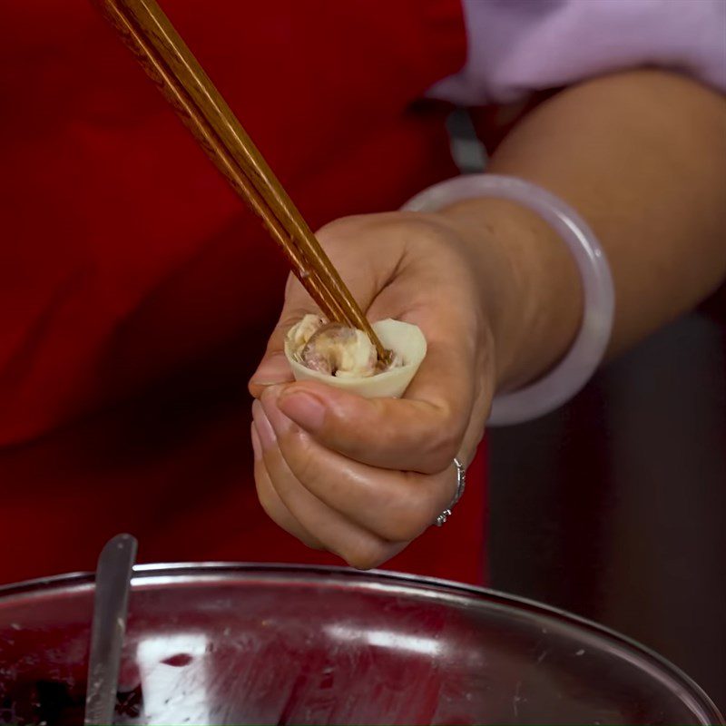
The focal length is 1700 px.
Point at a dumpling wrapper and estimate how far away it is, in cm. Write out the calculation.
Location: (379, 381)
Edges: (296, 379), (425, 350)
Apparent span = √((425 - 296)² + (379 - 350)²) = 132 px
Real span ≈ 3.4 cm
Distance = focal length × real span / apparent span = 1700 × 3.4 / 132 = 43.8 cm
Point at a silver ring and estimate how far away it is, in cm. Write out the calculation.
Location: (456, 495)
Edges: (439, 526), (463, 465)
Apparent span = √((463 - 439)² + (526 - 465)²) = 66 px
Real span ≈ 1.8 cm
Distance = focal length × real span / apparent span = 1700 × 1.8 / 66 = 46.4 cm
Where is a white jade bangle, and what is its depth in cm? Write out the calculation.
Location: (591, 289)
Edges: (505, 176), (578, 390)
Apparent span = √((578 - 505)² + (390 - 176)²) = 226 px
Real span ≈ 7.9 cm
Distance = focal length × real span / apparent span = 1700 × 7.9 / 226 = 59.4 cm
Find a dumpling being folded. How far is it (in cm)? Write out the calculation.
Location: (356, 355)
Edges: (285, 348), (421, 360)
Apparent span = √((421 - 285)² + (360 - 348)²) = 137 px
Real span ≈ 3.5 cm
Distance = focal length × real span / apparent span = 1700 × 3.5 / 137 = 43.4 cm
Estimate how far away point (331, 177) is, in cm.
59.4
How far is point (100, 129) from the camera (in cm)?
52.1
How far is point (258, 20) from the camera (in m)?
0.545
